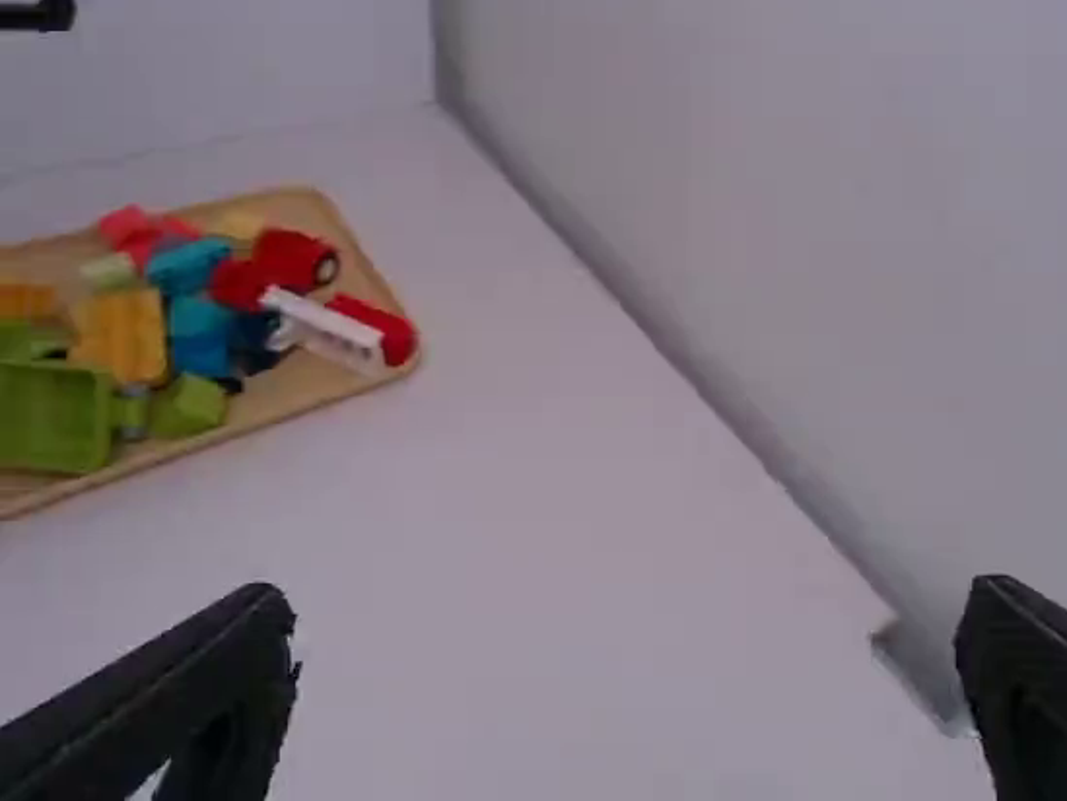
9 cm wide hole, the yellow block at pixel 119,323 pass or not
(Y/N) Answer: Y
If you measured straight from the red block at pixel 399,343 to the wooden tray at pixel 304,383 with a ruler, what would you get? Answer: roughly 7.3 cm
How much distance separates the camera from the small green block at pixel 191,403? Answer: roughly 48.9 cm
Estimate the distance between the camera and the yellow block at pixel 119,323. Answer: roughly 53.2 cm
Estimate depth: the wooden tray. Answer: roughly 54.7 cm
